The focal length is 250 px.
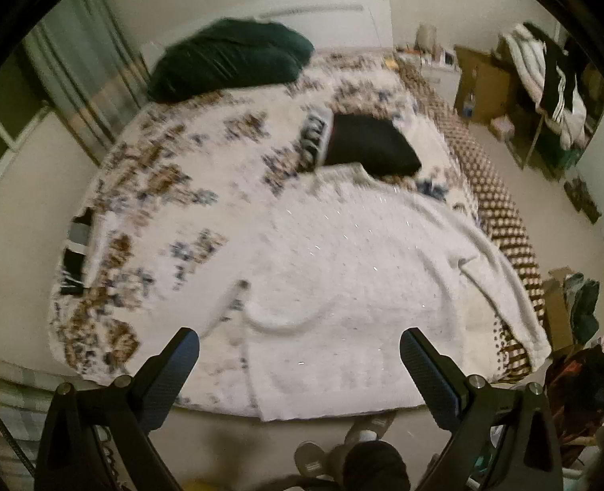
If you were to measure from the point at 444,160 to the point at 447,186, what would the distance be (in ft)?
0.357

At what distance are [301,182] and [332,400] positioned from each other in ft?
1.794

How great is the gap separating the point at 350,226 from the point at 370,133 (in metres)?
0.304

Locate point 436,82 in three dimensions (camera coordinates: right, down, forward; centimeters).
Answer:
(95.1, -116.6, 125.0)

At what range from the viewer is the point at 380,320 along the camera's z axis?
46.4cm

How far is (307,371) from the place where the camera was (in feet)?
1.461

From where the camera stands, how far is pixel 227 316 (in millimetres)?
515

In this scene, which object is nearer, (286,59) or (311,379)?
(311,379)

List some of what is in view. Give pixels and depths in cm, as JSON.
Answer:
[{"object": "bed", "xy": [169, 194], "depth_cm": 71.3}, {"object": "folded black garment", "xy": [370, 146], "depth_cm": 60.6}]

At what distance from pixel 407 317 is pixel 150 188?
889 millimetres

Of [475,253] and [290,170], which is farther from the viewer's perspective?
[290,170]

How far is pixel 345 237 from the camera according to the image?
1.826ft

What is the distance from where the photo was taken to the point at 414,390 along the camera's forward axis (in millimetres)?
396

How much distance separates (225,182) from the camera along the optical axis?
0.705 m

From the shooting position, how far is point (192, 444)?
2.237 ft

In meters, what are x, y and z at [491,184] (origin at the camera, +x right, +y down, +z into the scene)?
(0.586, -0.197, 0.574)

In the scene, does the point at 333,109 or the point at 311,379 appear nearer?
the point at 311,379

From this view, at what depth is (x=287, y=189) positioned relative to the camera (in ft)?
2.159
